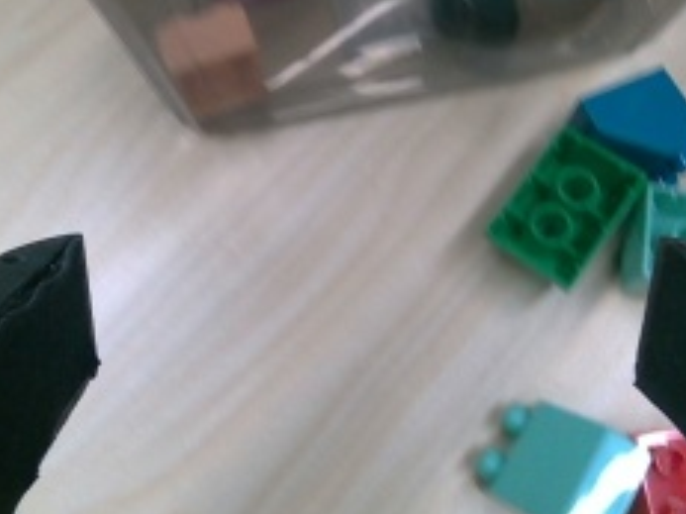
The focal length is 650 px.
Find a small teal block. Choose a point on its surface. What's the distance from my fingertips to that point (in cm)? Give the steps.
Where the fingertips would meet: pixel (366, 272), depth ≈ 11.2 cm
Small teal block: pixel (565, 473), depth ≈ 17.4 cm
Ahead = object depth - fingertip depth = 17.4 - 11.2 = 6.2 cm
Right of the fingertips ≈ 6.0 cm
Down from the fingertips ≈ 5.9 cm
Total distance = √(ahead² + right² + down²) = √(6.2² + 6.0² + 5.9²) = 10.5 cm
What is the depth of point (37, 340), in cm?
7.9
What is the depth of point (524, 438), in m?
0.19
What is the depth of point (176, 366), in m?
0.22
